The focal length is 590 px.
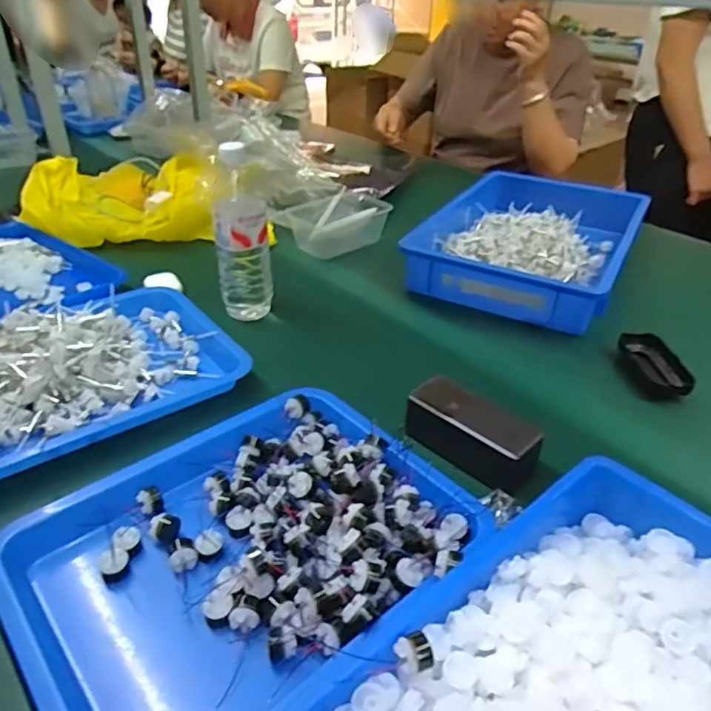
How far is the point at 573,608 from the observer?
0.398 metres

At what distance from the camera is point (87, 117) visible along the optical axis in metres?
1.797

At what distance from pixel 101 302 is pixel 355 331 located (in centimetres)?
34.7

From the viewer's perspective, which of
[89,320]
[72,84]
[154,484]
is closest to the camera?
[154,484]

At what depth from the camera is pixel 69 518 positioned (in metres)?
0.488

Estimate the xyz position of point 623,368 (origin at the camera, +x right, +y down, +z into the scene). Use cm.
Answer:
(33.0, 1.6, 71.9)

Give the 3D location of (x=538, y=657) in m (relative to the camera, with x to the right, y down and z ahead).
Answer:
(0.112, 0.185, 0.359)

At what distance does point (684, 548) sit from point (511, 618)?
172mm

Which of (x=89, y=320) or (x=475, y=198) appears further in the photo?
(x=475, y=198)

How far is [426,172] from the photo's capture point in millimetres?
1240

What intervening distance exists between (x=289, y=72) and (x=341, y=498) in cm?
208.0

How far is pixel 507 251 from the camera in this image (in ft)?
2.982

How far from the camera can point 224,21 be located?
85.80 inches

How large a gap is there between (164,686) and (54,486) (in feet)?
0.811

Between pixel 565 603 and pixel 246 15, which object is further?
pixel 246 15

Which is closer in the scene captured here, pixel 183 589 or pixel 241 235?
pixel 183 589

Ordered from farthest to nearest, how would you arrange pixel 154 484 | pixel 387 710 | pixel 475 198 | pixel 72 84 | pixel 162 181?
1. pixel 72 84
2. pixel 162 181
3. pixel 475 198
4. pixel 154 484
5. pixel 387 710

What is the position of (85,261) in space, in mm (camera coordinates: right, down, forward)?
(-439, -154, 953)

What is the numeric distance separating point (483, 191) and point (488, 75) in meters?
0.620

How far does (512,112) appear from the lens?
5.106ft

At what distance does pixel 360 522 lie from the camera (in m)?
0.465

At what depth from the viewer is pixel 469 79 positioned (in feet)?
5.084

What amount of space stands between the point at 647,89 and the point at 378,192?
2.810ft
